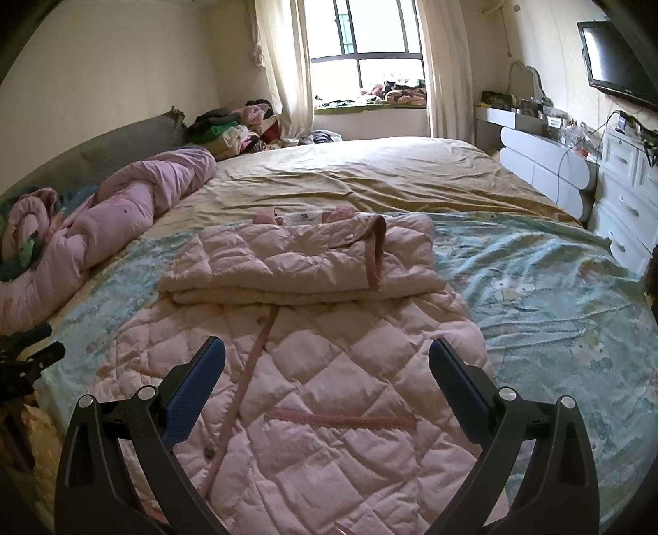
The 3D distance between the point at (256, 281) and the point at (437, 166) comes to 84.3 centimeters.
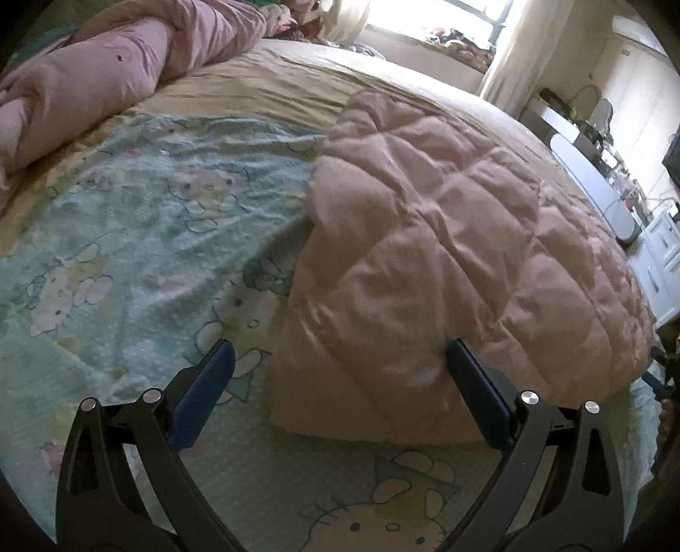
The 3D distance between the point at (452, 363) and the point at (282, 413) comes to 8.4 centimeters.
